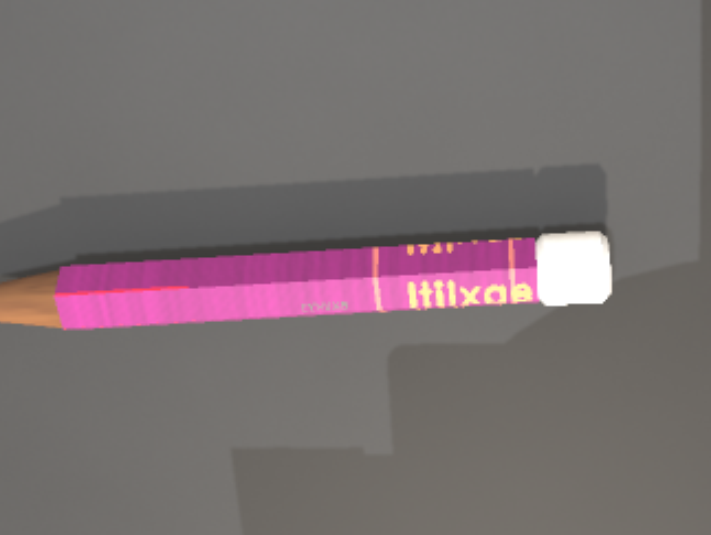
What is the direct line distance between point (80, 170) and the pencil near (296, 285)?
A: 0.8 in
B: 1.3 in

B

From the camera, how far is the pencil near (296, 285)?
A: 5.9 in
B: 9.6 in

A

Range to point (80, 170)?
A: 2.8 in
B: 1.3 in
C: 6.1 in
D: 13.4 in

C

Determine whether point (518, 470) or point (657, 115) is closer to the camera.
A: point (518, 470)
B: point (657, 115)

B

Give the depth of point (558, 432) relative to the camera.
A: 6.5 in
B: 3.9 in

A

